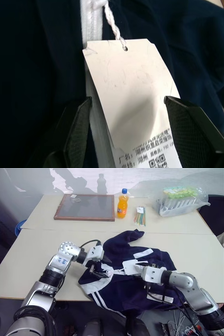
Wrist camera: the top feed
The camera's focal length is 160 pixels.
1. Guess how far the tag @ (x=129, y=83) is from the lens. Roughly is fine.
11 centimetres
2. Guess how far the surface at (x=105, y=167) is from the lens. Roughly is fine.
9 centimetres
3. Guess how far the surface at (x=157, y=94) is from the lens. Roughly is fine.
11 centimetres
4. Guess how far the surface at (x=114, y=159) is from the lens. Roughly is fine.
9 centimetres
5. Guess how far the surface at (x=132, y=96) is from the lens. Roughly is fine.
10 centimetres
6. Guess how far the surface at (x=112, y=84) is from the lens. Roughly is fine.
10 centimetres
